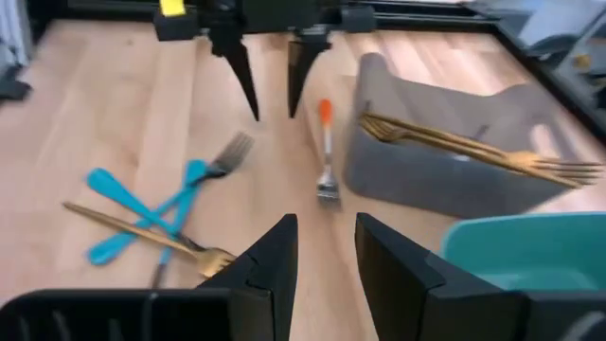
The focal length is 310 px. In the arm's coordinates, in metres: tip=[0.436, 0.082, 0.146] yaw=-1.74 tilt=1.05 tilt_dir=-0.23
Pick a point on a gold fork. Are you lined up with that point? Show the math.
Gold fork: at (142, 232)
Going straight down, the gripper lands at: (291, 328)
Error right in the image ≈ -0.127 m
Error up in the image ≈ 0.068 m
Image right, in the arm's axes = (cos(yaw), sin(yaw)) = (cos(-1.74), sin(-1.74)) = (-0.168, -0.986)
Image up, in the arm's axes = (-sin(yaw), cos(yaw)) = (0.986, -0.168)
Move = error right * image right + error up * image up = -0.127 * (-0.168, -0.986) + 0.068 * (0.986, -0.168) = (0.088, 0.114) m
Goal = tip + move = (0.436, 0.082) + (0.088, 0.114) = (0.524, 0.196) m
Distance to move = sqrt(0.088^2 + 0.114^2) = 0.144 m
Lined up (within 0.02 m)? 0.144 >= 0.02, so no
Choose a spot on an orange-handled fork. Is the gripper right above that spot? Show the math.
Orange-handled fork: at (325, 151)
Going straight down, the gripper lands at: (291, 328)
Error right in the image ≈ 0.032 m
Error up in the image ≈ 0.181 m
Image right, in the arm's axes = (cos(yaw), sin(yaw)) = (cos(-1.74), sin(-1.74)) = (-0.168, -0.986)
Image up, in the arm's axes = (-sin(yaw), cos(yaw)) = (0.986, -0.168)
Move = error right * image right + error up * image up = 0.032 * (-0.168, -0.986) + 0.181 * (0.986, -0.168) = (0.173, -0.062) m
Goal = tip + move = (0.436, 0.082) + (0.173, -0.062) = (0.609, 0.020) m
Distance to move = sqrt(0.173^2 + (-0.062)^2) = 0.184 m
Lined up (within 0.02 m)? 0.184 >= 0.02, so no
